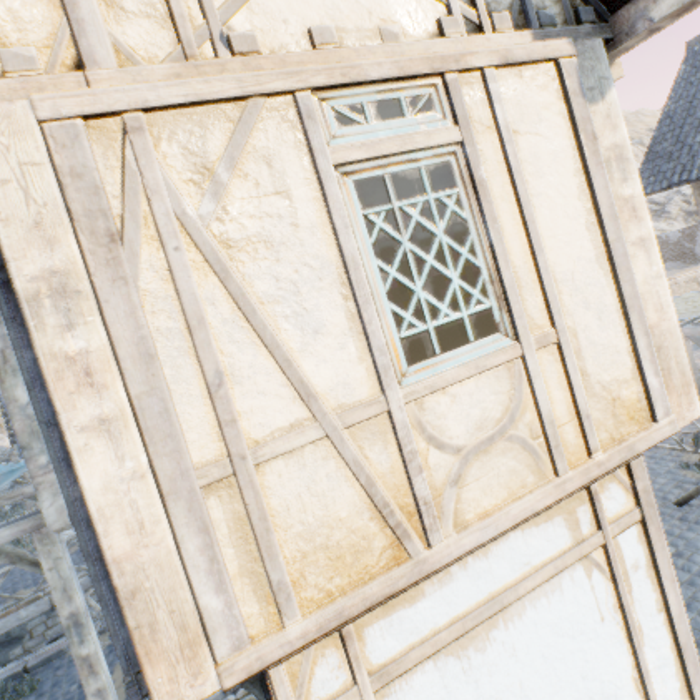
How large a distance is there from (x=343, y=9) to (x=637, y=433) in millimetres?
3501

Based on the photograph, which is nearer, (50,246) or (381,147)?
(50,246)

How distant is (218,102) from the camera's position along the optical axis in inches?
110

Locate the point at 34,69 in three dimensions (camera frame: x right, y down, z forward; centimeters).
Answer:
(-151, -136, 260)

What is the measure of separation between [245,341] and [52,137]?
1.31 meters

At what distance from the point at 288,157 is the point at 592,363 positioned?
8.11 feet

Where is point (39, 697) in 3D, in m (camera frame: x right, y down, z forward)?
(-5.80, 6.50, 11.30)

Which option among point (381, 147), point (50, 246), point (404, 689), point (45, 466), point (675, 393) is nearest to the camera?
point (50, 246)

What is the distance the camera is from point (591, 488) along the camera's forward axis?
383cm

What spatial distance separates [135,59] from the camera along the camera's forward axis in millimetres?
2785

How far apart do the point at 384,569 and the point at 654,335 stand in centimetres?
258

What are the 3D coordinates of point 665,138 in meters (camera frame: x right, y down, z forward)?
(6.40, -4.27, 9.88)

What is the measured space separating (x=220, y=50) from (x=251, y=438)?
212 centimetres

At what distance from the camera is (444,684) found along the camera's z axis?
3505 mm

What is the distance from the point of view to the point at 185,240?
2.78 metres

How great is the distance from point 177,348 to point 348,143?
149 cm

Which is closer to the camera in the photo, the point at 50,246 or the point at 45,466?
the point at 50,246

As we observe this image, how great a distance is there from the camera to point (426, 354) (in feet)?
10.6

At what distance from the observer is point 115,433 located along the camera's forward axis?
2705 mm

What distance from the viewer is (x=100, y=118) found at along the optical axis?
2.65 metres

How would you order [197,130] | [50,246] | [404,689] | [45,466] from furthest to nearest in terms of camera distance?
[45,466], [404,689], [197,130], [50,246]

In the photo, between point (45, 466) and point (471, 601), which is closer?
point (471, 601)

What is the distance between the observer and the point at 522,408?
11.3 feet
